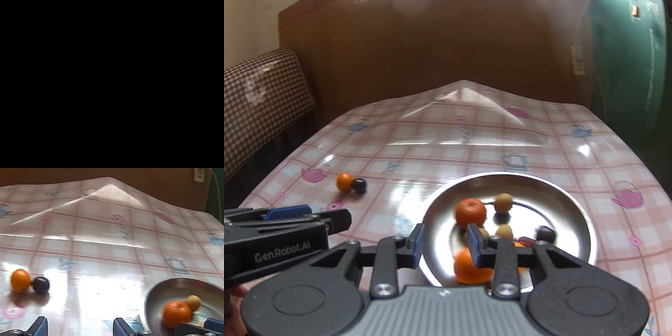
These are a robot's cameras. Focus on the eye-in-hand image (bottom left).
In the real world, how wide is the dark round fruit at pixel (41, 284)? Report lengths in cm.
Measured across, the dark round fruit at pixel (41, 284) comes to 2.3 centimetres.
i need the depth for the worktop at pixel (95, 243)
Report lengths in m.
Seen from the camera, the worktop at pixel (95, 243) lies at a depth of 0.379 metres.
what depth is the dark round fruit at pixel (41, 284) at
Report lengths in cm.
The camera is separated from the dark round fruit at pixel (41, 284) by 26.1 centimetres.
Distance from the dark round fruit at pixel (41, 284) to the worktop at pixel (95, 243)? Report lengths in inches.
The real-world distance between the worktop at pixel (95, 243) and the dark round fruit at pixel (41, 284) is approximately 6.0 inches.
